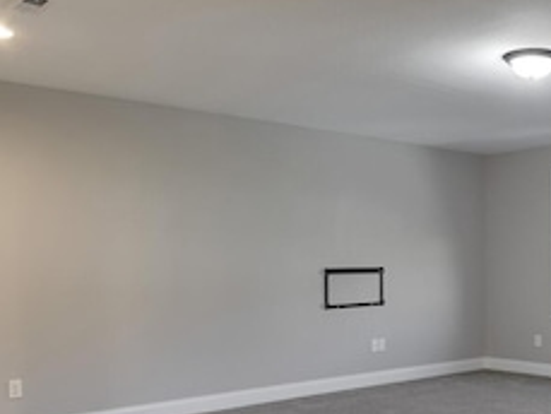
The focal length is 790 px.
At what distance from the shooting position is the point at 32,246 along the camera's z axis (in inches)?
225

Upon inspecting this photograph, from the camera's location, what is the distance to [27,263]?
568 cm

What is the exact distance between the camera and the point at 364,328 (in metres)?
7.31

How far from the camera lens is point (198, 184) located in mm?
6431

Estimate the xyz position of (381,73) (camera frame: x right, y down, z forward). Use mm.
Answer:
(689, -843, 5053)

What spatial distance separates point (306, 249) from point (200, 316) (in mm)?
1158

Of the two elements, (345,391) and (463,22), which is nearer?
(463,22)

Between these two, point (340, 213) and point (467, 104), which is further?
point (340, 213)

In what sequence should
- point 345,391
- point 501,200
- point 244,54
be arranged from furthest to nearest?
point 501,200 → point 345,391 → point 244,54

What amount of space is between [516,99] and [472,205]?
112 inches

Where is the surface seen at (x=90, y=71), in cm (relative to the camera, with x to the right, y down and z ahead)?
(-110, -83, 533)

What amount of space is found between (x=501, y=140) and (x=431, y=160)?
802 millimetres

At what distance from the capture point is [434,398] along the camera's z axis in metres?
6.51

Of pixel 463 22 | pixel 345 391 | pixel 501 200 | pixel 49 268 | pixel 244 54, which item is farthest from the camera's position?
pixel 501 200

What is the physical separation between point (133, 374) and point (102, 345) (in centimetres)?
32

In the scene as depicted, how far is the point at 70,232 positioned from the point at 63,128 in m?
0.71

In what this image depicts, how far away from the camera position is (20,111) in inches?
226

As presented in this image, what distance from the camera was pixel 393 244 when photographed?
759 centimetres

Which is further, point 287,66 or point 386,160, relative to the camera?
point 386,160

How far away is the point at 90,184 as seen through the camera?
5.95 meters

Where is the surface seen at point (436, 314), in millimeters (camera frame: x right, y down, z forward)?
(1652, 1094, 7890)

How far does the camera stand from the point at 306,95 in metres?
5.78

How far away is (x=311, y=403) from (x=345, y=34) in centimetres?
334
